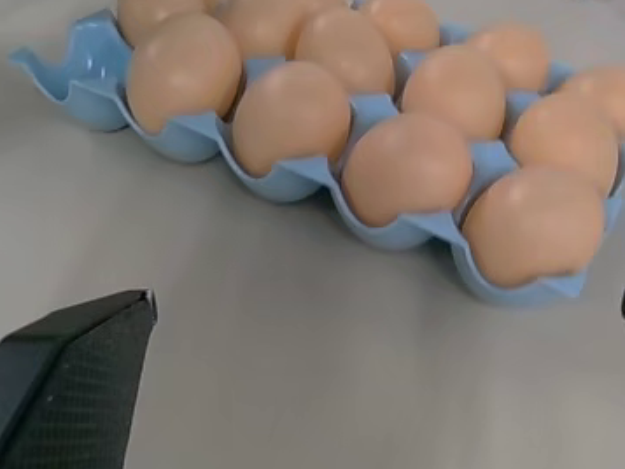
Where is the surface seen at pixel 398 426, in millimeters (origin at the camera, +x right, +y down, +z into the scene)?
(25, 56, 199)

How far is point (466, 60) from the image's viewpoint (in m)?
0.27

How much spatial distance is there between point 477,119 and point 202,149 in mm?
107

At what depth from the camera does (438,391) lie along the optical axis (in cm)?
21.0

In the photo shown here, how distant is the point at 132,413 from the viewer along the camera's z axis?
0.315 ft

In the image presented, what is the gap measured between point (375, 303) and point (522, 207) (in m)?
0.06

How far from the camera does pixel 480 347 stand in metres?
0.23

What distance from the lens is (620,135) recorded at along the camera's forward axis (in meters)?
0.28

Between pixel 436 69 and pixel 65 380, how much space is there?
0.23m

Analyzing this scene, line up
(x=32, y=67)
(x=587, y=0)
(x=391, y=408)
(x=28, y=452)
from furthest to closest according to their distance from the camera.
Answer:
(x=587, y=0) → (x=32, y=67) → (x=391, y=408) → (x=28, y=452)

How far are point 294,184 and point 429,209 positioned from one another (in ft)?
0.17

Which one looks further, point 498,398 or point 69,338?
point 498,398

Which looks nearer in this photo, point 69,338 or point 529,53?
point 69,338

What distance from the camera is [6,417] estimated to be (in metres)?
0.07

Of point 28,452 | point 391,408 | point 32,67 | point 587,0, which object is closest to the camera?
point 28,452

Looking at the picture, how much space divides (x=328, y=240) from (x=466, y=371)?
0.08 m

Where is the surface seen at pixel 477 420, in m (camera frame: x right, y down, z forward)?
(0.049, 0.056, 0.202)

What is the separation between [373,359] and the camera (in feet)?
0.72

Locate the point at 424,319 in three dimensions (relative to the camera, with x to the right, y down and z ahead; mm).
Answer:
(38, 29, 235)

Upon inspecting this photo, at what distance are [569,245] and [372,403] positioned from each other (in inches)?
3.28

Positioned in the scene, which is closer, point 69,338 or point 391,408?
point 69,338

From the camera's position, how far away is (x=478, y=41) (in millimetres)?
302

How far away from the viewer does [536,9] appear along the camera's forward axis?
1.510ft
